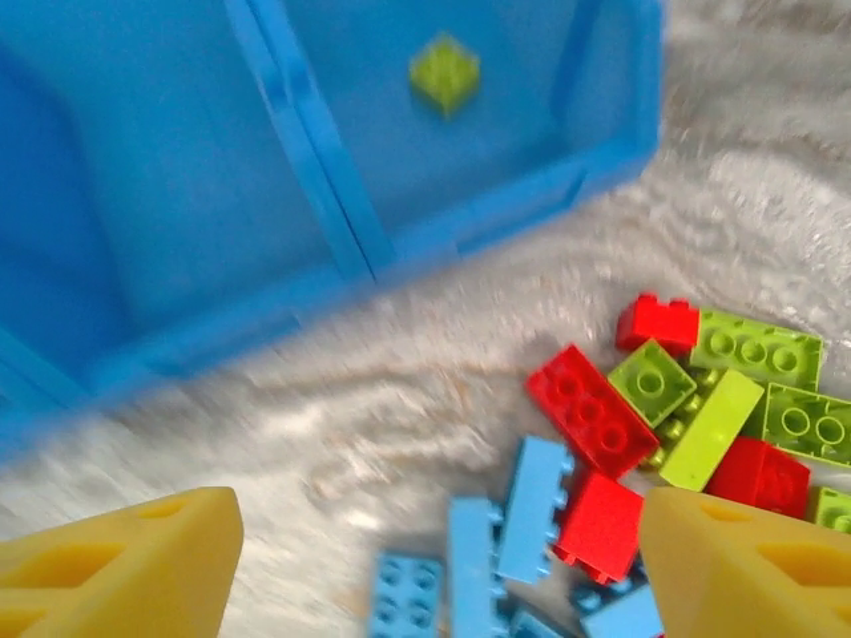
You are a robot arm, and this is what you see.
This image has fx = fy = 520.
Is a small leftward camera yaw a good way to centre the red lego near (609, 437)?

No

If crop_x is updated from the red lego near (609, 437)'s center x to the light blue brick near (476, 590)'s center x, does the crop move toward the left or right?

Left

